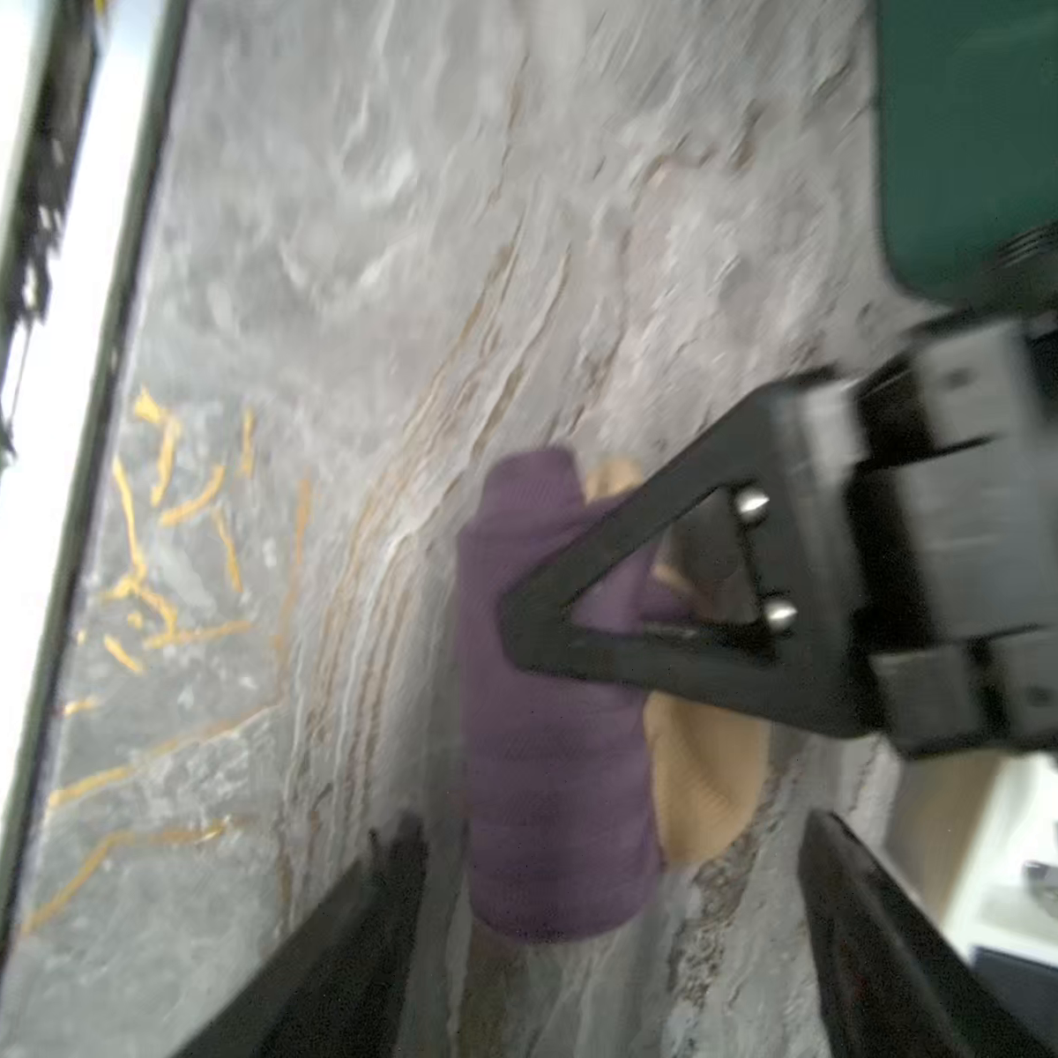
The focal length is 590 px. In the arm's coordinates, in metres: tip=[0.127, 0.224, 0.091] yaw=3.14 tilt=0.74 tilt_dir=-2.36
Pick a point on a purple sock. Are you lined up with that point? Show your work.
Purple sock: pixel (563, 846)
Where the gripper would land if lowered straight down: (477, 748)
Offset right in the image ≈ 0.016 m
Offset up in the image ≈ -0.022 m
Image right, in the arm's axes = (cos(yaw), sin(yaw)) = (cos(3.14), sin(3.14)) = (-1.000, 0.002)
Image up, in the arm's axes = (-sin(yaw), cos(yaw)) = (-0.002, -1.000)
Move = offset right × image right + offset up × image up = 0.016 × (-1.000, 0.002) + (-0.022) × (-0.002, -1.000) = (-0.016, 0.022) m
New position = tip + move = (0.127, 0.224) + (-0.016, 0.022) = (0.111, 0.246) m
Distance to move = √((-0.016)² + 0.022²) = 0.027 m
Lined up (within 0.02 m)? 0.027 ≥ 0.02, so no
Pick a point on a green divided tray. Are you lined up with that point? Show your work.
Green divided tray: pixel (1045, 104)
Where the gripper would land if lowered straight down: (477, 748)
Offset right in the image ≈ 0.180 m
Offset up in the image ≈ 0.183 m
Image right, in the arm's axes = (cos(yaw), sin(yaw)) = (cos(3.14), sin(3.14)) = (-1.000, 0.002)
Image up, in the arm's axes = (-sin(yaw), cos(yaw)) = (-0.002, -1.000)
Move = offset right × image right + offset up × image up = 0.180 × (-1.000, 0.002) + 0.183 × (-0.002, -1.000) = (-0.180, -0.183) m
New position = tip + move = (0.127, 0.224) + (-0.180, -0.183) = (-0.053, 0.041) m
Distance to move = √((-0.180)² + (-0.183)²) = 0.257 m
Lined up (within 0.02 m)? 0.257 ≥ 0.02, so no
